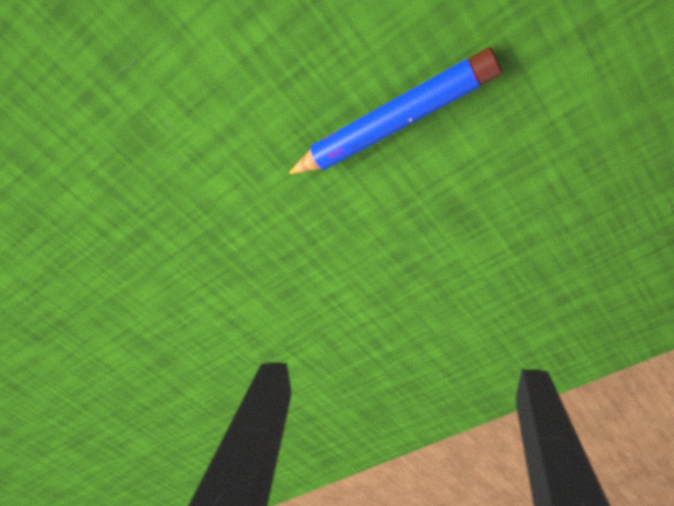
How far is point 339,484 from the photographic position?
5.329ft

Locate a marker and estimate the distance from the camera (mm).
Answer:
[402,111], 256 mm

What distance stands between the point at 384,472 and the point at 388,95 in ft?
4.879

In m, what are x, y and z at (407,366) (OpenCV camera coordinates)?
(0.050, 0.080, 0.378)

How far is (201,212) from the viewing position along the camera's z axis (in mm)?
322

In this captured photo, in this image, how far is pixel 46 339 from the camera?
402 mm

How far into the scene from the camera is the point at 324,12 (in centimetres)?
24.8

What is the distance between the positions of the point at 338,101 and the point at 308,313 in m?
0.146

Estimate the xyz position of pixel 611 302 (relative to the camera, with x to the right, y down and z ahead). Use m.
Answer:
(0.172, 0.031, 0.323)

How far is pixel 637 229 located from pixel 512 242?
70 millimetres

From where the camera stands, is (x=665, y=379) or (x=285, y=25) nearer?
(x=285, y=25)

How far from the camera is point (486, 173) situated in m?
0.284

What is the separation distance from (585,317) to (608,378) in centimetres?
106.4

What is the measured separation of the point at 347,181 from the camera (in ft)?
0.977

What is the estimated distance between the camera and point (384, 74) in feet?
0.856

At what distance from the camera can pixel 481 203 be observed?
29.5cm
